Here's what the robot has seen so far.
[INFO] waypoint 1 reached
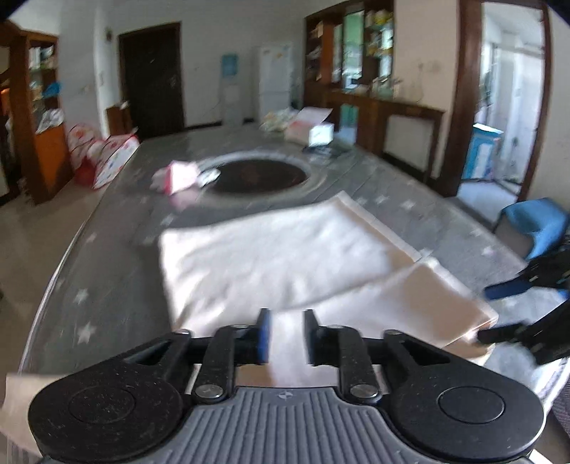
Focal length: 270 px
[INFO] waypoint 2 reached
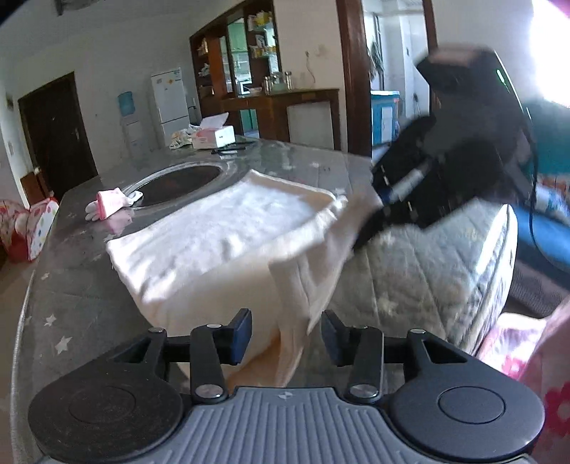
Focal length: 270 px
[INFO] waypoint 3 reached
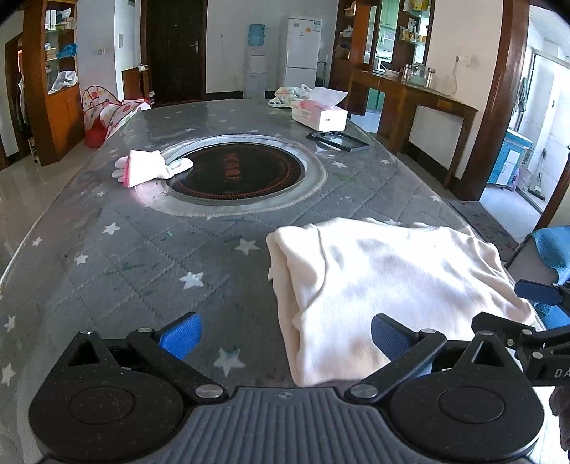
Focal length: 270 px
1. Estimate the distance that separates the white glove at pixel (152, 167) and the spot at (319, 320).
34.5cm
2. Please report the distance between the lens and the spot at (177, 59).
311.0cm
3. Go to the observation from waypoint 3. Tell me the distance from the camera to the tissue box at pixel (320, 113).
54.4cm
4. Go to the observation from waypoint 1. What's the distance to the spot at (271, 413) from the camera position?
5.3cm
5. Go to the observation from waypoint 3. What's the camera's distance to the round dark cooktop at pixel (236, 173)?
40.7cm
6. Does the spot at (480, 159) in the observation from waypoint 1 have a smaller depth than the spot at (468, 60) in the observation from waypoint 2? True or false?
false
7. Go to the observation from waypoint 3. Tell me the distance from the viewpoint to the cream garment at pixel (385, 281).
22.3cm
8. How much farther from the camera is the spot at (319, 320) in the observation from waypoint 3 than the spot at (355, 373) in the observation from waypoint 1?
11.2cm
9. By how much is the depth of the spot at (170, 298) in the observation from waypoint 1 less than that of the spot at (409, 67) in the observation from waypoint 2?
273.2cm
